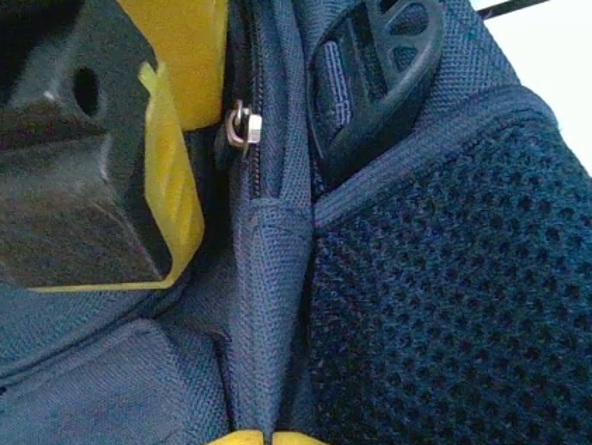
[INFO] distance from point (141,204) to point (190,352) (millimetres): 58
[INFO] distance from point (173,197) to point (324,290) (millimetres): 41
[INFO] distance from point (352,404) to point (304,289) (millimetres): 27
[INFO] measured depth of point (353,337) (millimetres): 114
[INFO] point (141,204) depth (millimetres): 80
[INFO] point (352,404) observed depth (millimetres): 109
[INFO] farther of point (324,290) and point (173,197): point (324,290)
